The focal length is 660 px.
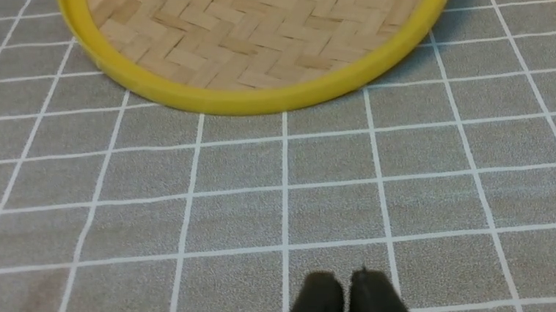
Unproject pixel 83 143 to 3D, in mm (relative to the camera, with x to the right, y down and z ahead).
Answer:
(-107, -7, 376)

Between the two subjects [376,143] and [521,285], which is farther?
[376,143]

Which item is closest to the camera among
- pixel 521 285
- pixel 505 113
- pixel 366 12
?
pixel 521 285

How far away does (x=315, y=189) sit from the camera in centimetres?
32.9

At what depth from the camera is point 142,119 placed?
386 millimetres

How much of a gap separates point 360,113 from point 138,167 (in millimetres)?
124

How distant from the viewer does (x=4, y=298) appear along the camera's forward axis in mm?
301

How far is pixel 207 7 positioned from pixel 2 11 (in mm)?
171

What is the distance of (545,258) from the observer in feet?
0.922

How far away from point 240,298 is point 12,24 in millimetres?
300

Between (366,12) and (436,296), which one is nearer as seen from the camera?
(436,296)

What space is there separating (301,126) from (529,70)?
0.140 metres

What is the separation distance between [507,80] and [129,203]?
222 mm

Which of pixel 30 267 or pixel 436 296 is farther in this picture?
pixel 30 267

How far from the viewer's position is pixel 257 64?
0.398 metres

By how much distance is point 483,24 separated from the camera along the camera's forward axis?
0.424 meters

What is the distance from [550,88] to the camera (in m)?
0.367

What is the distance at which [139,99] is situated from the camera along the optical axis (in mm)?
401

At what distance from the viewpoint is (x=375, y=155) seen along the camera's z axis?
13.46 inches

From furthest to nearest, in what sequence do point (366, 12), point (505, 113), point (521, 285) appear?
point (366, 12) → point (505, 113) → point (521, 285)

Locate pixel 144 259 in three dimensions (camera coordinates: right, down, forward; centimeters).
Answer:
(-6.0, 4.7, 30.8)

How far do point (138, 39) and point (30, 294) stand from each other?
17.1 cm

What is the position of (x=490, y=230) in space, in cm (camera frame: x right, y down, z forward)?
(9.7, 3.4, 29.6)
